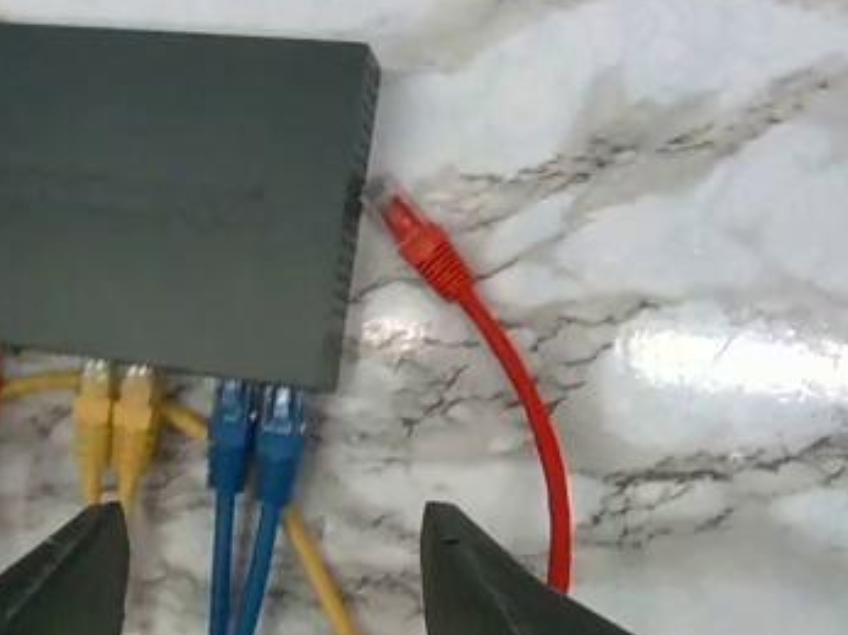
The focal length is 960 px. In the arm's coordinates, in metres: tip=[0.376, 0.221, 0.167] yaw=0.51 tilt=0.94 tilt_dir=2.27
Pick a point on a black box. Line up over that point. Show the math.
Black box: at (94, 191)
Where the gripper would land: (412, 488)
Offset right in the image ≈ -0.089 m
Offset up in the image ≈ 0.090 m
Image right, in the arm's axes = (cos(yaw), sin(yaw)) = (cos(0.51), sin(0.51)) = (0.873, 0.488)
Image up, in the arm's axes = (-sin(yaw), cos(yaw)) = (-0.488, 0.873)
Move = offset right × image right + offset up × image up = -0.089 × (0.873, 0.488) + 0.090 × (-0.488, 0.873) = (-0.122, 0.035) m
Goal = tip + move = (0.376, 0.221) + (-0.122, 0.035) = (0.254, 0.256) m
Length of the move = √((-0.122)² + 0.035²) = 0.127 m
Lined up already (within 0.02 m)? 0.127 ≥ 0.02, so no
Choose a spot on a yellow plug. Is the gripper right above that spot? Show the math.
Yellow plug: at (138, 411)
Where the gripper would land: (412, 488)
Offset right in the image ≈ -0.080 m
Offset up in the image ≈ 0.024 m
Image right, in the arm's axes = (cos(yaw), sin(yaw)) = (cos(0.51), sin(0.51)) = (0.873, 0.488)
Image up, in the arm's axes = (-sin(yaw), cos(yaw)) = (-0.488, 0.873)
Move = offset right × image right + offset up × image up = -0.080 × (0.873, 0.488) + 0.024 × (-0.488, 0.873) = (-0.082, -0.018) m
Goal = tip + move = (0.376, 0.221) + (-0.082, -0.018) = (0.294, 0.203) m
Length of the move = √((-0.082)² + (-0.018)²) = 0.084 m
Lined up (within 0.02 m)? 0.084 ≥ 0.02, so no
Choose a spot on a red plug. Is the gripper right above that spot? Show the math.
Red plug: at (426, 245)
Where the gripper would land: (412, 488)
Offset right in the image ≈ 0.008 m
Offset up in the image ≈ 0.071 m
Image right, in the arm's axes = (cos(yaw), sin(yaw)) = (cos(0.51), sin(0.51)) = (0.873, 0.488)
Image up, in the arm's axes = (-sin(yaw), cos(yaw)) = (-0.488, 0.873)
Move = offset right × image right + offset up × image up = 0.008 × (0.873, 0.488) + 0.071 × (-0.488, 0.873) = (-0.028, 0.066) m
Goal = tip + move = (0.376, 0.221) + (-0.028, 0.066) = (0.348, 0.287) m
Length of the move = √((-0.028)² + 0.066²) = 0.072 m
Lined up (within 0.02 m)? 0.072 ≥ 0.02, so no
